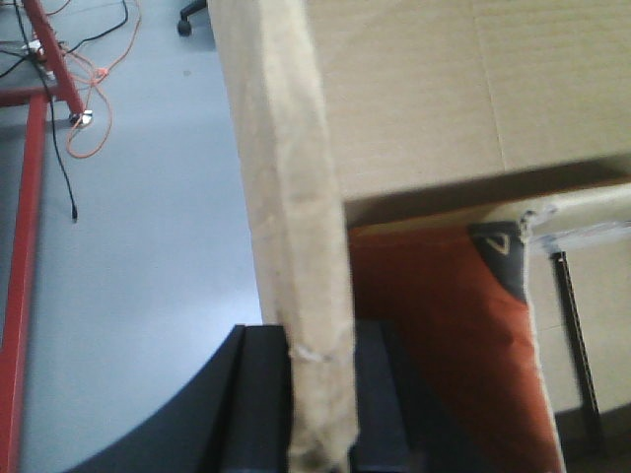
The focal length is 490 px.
### How far into the scene is the surface at (x=499, y=227), counting from the camera? Reply in plain English.
16.2 centimeters or so.

### Give me the range from the camera to the surface at (x=112, y=391). Reply in plain English.
The depth is 110.1 centimeters.

### How long would a straight line from the surface at (x=535, y=33) to the surface at (x=205, y=382) be? Reply in plain English.
29.3 centimeters or so.

### Which has the lower depth value, the surface at (x=208, y=223) or the surface at (x=621, y=371)? Reply in plain English.
That would be the surface at (x=621, y=371).

### How much farther away does the surface at (x=535, y=33) sit than the surface at (x=205, y=382)? Reply in plain English.
It's 20.7 centimeters deeper.

### distance from camera to the surface at (x=80, y=259)? Reply in plain English.
It's 116.4 centimeters away.

### The surface at (x=112, y=391) from the surface at (x=80, y=259), distance? Reply in plain English.
The distance is about 31.4 centimeters.

